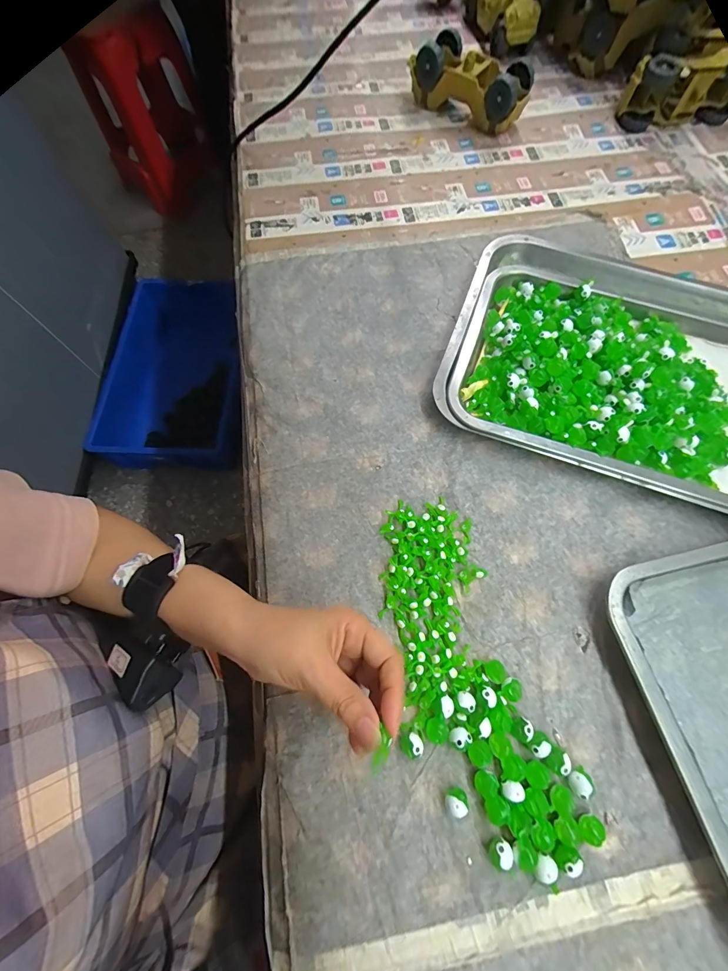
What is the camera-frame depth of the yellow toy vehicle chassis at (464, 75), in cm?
50.6
